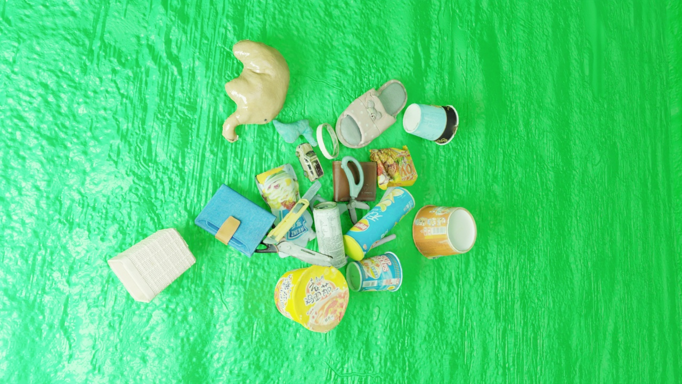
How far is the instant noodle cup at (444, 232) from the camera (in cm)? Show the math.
Edge pixels: (412, 232), (476, 232)
True size ≈ 17.3 cm
Apparent size = 476 - 412 = 64 px
Focal length ≈ 490 px
Distance = focal length × true size / apparent size = 490 × 17.3 / 64 = 132.5 cm
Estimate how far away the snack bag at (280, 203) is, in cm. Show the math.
Edge pixels: (272, 168), (302, 246)
True size ≈ 18.3 cm
Apparent size = √((302 - 272)² + (246 - 168)²) = 84 px
Distance = focal length × true size / apparent size = 490 × 18.3 / 84 = 106.8 cm
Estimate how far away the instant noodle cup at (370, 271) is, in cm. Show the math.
Edge pixels: (346, 271), (402, 271)
True size ≈ 13.5 cm
Apparent size = 402 - 346 = 56 px
Distance = focal length × true size / apparent size = 490 × 13.5 / 56 = 118.1 cm
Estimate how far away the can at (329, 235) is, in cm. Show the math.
Edge pixels: (325, 201), (334, 267)
True size ≈ 15.0 cm
Apparent size = √((334 - 325)² + (267 - 201)²) = 67 px
Distance = focal length × true size / apparent size = 490 × 15.0 / 67 = 109.7 cm
